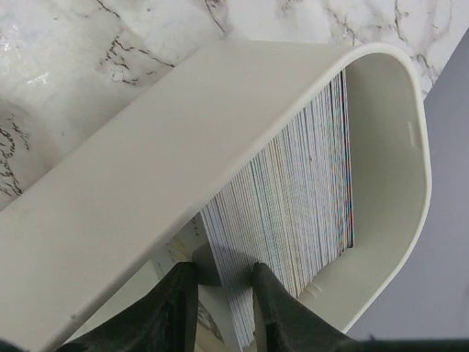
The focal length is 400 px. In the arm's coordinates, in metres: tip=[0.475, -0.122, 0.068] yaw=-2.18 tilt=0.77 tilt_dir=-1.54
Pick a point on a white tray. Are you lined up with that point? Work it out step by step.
White tray: pixel (16, 289)
Going straight down, the gripper lands at: (224, 269)
Gap right in the picture ≈ -0.067 m
Gap up in the picture ≈ 0.021 m, ignoring height (the point only appears below the landing spot because of the viewpoint)
Picture right, in the arm's axes = (cos(yaw), sin(yaw)) = (cos(-2.18), sin(-2.18)) = (-0.572, -0.820)
Picture up, in the arm's axes = (-sin(yaw), cos(yaw)) = (0.820, -0.572)
Move = gap right × picture right + gap up × picture up = -0.067 × (-0.572, -0.820) + 0.021 × (0.820, -0.572) = (0.056, 0.043) m
Goal = tip + move = (0.475, -0.122) + (0.056, 0.043) = (0.531, -0.079) m
Distance to move = √(0.056² + 0.043²) = 0.071 m
Lined up (within 0.02 m)? 0.071 ≥ 0.02, so no
